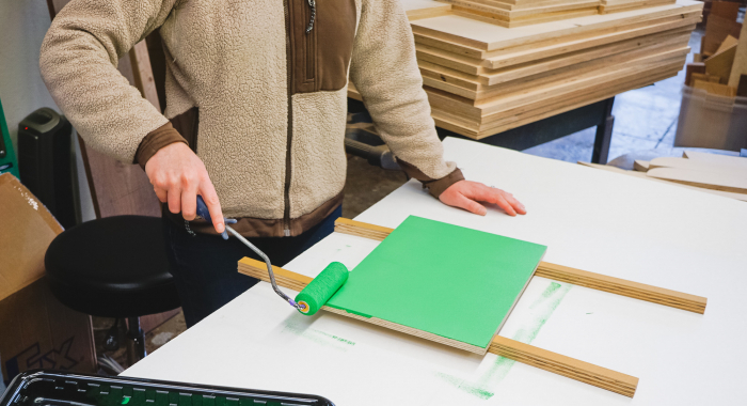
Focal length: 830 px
* **the green paint roller sleeve or pixel [716, 206] nearer camera:** The green paint roller sleeve.
* **excess range of pixel [398, 31] relative to pixel [746, 305]:** 0.23 m.
* **distance the scrap wood piece @ [494, 347] to the paint roller @ [312, 289]:** 0.31 m.
* **the paint roller depth value:** 1.34 m.
* **camera depth of the scrap wood piece @ [494, 347]:** 1.31 m.
* **pixel [399, 343] distance from lens:** 1.33 m.
